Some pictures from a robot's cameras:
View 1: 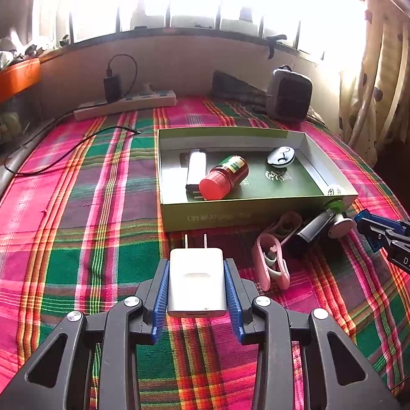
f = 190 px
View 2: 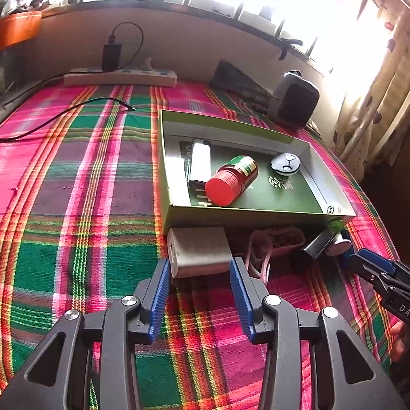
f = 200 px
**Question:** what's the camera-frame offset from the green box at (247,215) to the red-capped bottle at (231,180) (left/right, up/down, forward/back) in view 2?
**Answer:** left 0.009 m, up 0.029 m, forward 0.018 m

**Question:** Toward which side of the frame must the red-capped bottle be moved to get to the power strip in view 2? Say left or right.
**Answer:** left

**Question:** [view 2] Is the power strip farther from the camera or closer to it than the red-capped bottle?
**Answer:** farther

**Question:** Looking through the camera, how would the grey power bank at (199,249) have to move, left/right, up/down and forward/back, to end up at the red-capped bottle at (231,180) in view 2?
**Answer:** right 0.027 m, up 0.051 m, forward 0.034 m

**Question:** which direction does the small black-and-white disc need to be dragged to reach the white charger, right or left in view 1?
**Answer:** left

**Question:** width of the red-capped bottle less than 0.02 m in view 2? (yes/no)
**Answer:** no

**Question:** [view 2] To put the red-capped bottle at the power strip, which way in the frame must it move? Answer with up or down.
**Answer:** up

